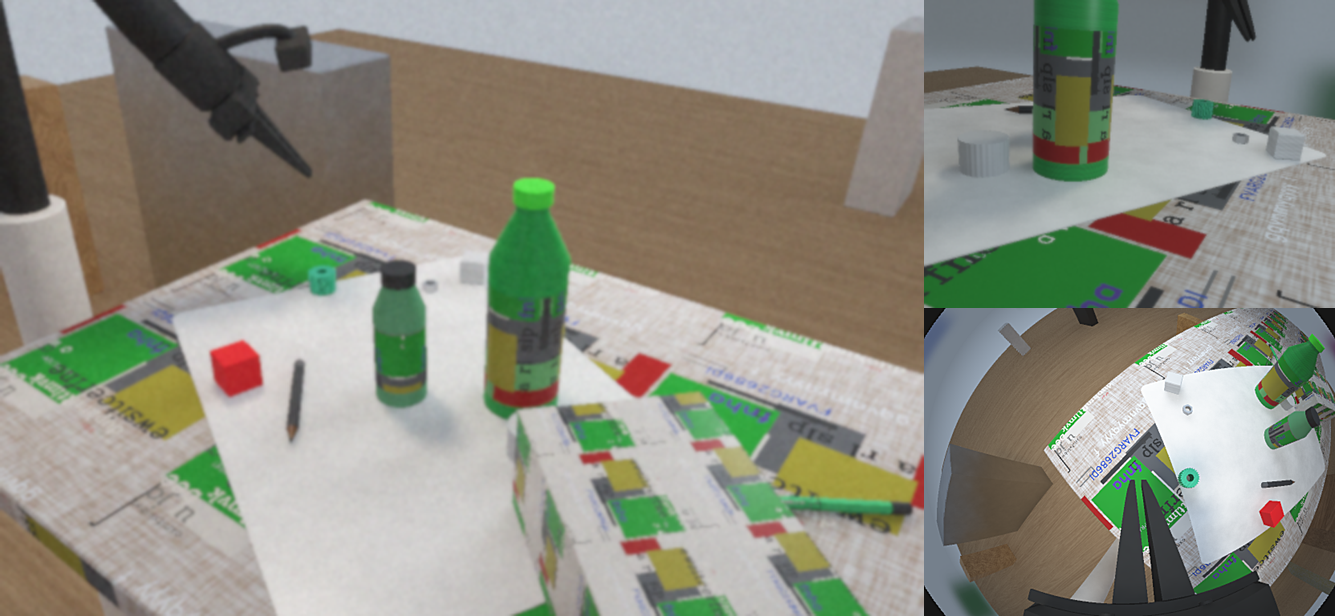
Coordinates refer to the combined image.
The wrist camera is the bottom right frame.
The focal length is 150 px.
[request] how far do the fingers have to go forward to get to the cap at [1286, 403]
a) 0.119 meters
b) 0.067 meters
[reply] a)
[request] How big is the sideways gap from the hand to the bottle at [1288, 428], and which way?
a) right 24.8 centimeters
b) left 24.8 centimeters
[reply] a)
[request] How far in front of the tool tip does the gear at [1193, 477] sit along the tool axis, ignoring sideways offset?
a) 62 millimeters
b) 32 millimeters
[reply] a)
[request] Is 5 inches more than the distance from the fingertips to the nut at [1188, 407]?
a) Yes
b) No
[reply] b)
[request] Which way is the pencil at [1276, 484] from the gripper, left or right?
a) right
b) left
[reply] a)
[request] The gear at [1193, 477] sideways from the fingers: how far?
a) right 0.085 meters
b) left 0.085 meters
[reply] a)
